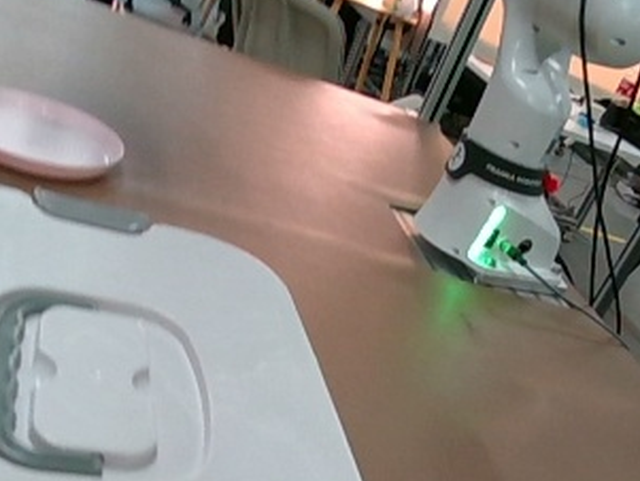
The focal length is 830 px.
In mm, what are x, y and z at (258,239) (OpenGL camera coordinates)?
(-68, -1, -927)

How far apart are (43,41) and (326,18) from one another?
852 mm

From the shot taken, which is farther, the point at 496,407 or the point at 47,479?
the point at 496,407

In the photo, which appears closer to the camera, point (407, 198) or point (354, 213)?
point (354, 213)

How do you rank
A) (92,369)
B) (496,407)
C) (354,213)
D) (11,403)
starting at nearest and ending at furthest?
(11,403) < (92,369) < (496,407) < (354,213)

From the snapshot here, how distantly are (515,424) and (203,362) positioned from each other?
470 mm

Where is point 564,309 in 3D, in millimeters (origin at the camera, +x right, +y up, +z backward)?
(330, -93, -1099)

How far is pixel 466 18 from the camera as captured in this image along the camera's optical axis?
67.54 inches

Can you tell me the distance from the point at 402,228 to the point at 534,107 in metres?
0.23

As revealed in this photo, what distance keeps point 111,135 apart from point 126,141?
63 millimetres

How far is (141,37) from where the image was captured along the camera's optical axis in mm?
1499

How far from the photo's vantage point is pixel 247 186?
1.06 meters

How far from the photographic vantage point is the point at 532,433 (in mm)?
768

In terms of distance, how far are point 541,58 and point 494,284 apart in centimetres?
28.8

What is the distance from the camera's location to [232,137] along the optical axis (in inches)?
47.45

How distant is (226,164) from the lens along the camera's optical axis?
43.32 inches

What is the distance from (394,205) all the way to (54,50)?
21.31 inches

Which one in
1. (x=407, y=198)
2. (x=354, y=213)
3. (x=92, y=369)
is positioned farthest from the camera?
(x=407, y=198)

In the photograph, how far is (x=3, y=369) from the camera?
32.8cm

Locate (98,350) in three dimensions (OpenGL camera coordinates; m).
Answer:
(-0.097, -0.049, -0.363)

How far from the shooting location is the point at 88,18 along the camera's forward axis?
1475 mm

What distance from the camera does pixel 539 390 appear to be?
2.807 feet
